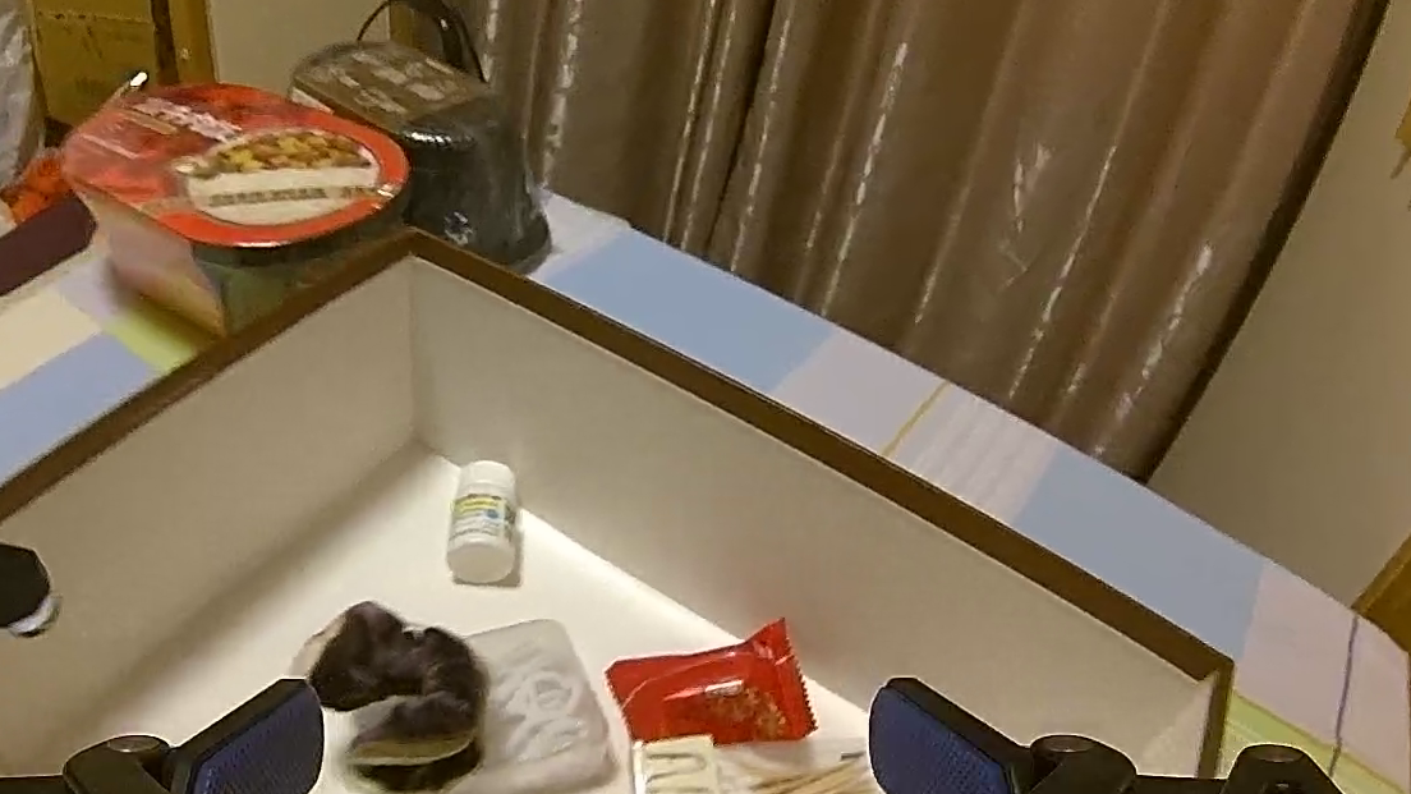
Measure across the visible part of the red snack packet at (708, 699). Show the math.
Physical span ≈ 6.7 cm
Edge pixels: (626, 721), (801, 676)
Span in the image = √((801 − 626)² + (721 − 676)²) = 181 px
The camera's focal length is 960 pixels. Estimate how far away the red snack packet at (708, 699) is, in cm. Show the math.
Depth = focal length × physical span ÷ span in the image = 960 × 6.7 ÷ 181 = 35.5 cm
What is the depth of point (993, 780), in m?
0.09
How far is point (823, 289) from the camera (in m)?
1.52
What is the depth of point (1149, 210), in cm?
112.2
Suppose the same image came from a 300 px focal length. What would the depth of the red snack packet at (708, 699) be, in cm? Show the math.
Depth = focal length × physical span ÷ span in the image = 300 × 6.7 ÷ 181 = 11.1 cm
